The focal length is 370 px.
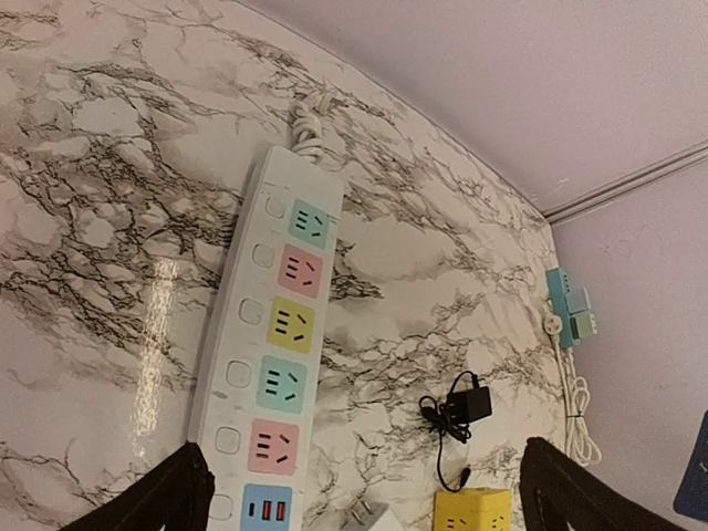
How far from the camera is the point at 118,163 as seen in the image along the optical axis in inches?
8.90

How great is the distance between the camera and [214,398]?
0.658 feet

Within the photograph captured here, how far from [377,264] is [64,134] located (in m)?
0.304

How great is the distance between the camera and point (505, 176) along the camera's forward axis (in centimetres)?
71.6

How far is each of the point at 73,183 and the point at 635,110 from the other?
0.807m

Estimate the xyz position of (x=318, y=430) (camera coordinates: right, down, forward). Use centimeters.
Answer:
(-3.3, 12.2, 27.1)

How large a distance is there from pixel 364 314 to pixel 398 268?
0.248 feet

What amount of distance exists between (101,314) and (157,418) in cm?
7.4

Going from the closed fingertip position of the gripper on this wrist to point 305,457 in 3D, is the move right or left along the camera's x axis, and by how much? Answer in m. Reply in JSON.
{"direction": "left", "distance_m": 0.038}

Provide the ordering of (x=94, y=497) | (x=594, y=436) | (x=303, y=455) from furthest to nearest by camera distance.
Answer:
(x=594, y=436) → (x=303, y=455) → (x=94, y=497)

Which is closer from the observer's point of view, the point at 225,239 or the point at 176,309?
the point at 176,309

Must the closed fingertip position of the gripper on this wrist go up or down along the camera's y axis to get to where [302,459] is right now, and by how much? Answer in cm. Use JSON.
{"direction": "down", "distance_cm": 7.0}

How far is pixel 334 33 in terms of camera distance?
43.9cm

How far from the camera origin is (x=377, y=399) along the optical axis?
318 mm

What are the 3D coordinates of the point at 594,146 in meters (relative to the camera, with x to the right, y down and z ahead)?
(0.466, -0.252, 0.618)

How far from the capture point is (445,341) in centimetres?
40.6

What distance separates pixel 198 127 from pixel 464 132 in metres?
0.475

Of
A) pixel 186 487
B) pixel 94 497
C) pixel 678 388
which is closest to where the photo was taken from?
pixel 186 487

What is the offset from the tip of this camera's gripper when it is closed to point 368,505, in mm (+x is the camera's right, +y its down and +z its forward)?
(6, 143, 182)

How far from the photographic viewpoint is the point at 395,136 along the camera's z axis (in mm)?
470

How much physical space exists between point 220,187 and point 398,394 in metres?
0.241

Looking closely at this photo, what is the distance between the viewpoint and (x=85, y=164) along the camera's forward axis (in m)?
0.209

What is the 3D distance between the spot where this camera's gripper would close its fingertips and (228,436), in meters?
0.139

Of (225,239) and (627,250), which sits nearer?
(225,239)

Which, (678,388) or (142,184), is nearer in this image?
(142,184)

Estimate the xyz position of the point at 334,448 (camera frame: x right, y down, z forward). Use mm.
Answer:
(-21, 139, 274)

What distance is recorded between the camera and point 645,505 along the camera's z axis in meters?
0.491
